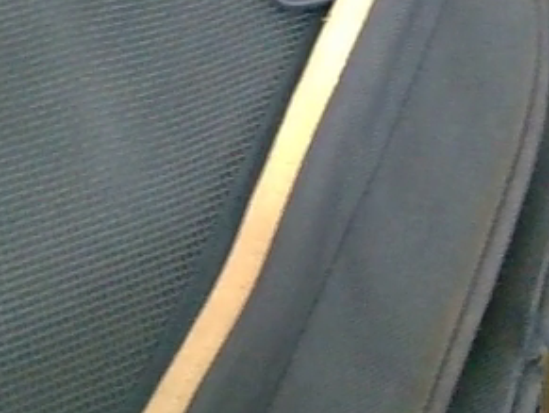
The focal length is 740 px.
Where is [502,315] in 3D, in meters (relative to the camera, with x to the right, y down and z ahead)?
(0.051, 0.024, 0.175)

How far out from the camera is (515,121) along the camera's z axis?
176 mm

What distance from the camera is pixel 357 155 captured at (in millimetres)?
177

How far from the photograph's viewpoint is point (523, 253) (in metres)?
0.177

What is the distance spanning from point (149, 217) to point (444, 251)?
6.7cm

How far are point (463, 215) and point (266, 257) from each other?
4.5cm

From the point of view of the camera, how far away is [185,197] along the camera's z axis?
17.5 cm

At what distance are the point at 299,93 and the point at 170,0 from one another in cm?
4.3

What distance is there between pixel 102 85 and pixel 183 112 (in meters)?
0.021

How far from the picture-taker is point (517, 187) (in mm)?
172

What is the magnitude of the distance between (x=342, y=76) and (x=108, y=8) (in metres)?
0.063

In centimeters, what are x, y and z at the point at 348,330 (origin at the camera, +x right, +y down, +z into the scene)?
(1.6, 2.7, 17.0)

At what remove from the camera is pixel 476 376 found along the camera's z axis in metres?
0.174

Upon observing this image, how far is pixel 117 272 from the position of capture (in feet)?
0.556

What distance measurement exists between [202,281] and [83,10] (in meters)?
0.076

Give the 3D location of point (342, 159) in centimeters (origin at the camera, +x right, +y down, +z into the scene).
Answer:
(1.6, -1.1, 17.5)

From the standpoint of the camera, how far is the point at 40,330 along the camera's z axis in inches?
6.47

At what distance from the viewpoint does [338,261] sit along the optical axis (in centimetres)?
17.5
